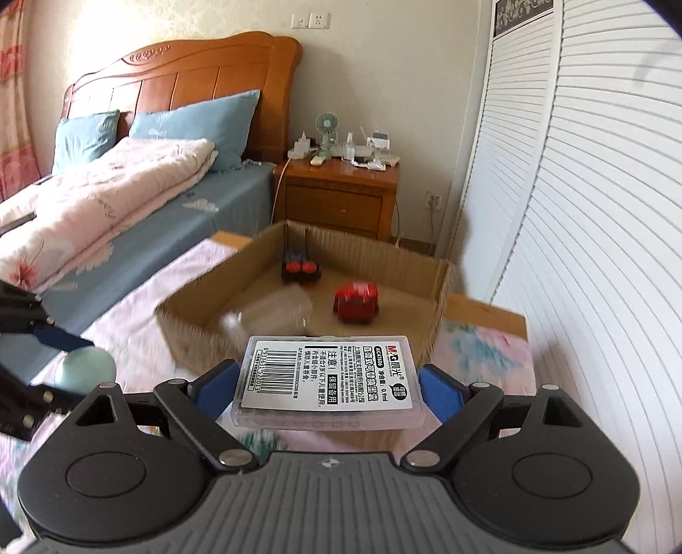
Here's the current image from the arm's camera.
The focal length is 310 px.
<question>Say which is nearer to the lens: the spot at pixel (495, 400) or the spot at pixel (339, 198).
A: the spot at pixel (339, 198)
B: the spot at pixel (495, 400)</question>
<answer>B</answer>
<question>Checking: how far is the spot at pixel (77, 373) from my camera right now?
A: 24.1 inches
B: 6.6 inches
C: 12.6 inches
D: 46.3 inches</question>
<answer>B</answer>
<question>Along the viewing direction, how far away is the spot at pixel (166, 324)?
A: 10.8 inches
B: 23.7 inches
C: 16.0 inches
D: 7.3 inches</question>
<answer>A</answer>
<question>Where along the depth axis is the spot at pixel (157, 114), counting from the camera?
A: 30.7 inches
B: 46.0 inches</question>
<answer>B</answer>
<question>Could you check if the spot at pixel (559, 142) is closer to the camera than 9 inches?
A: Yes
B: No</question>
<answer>B</answer>
